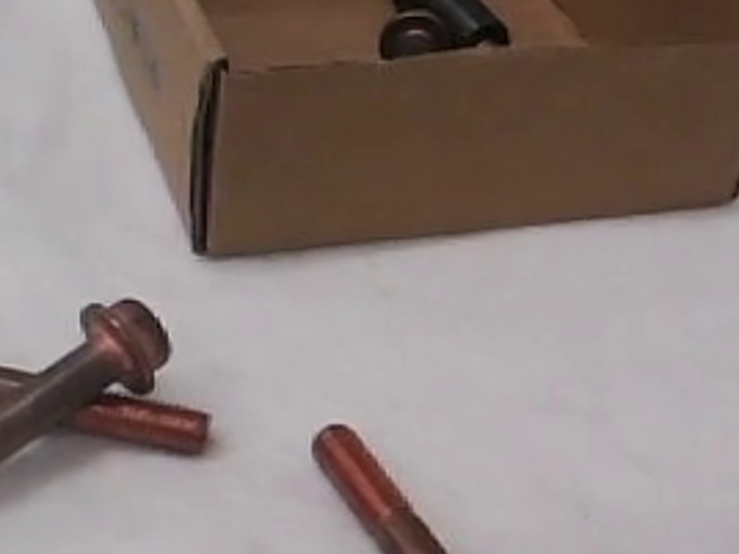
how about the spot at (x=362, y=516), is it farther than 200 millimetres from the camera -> Yep
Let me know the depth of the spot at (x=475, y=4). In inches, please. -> It's roughly 15.4 inches from the lens.
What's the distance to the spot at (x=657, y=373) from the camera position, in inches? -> Roughly 11.9 inches from the viewpoint.
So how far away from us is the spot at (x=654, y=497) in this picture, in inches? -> It's 10.7 inches away.
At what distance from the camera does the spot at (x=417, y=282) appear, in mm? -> The camera is 315 millimetres from the spot at (x=417, y=282).
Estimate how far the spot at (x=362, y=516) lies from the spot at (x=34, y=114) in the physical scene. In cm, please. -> Roughly 15.1 centimetres.
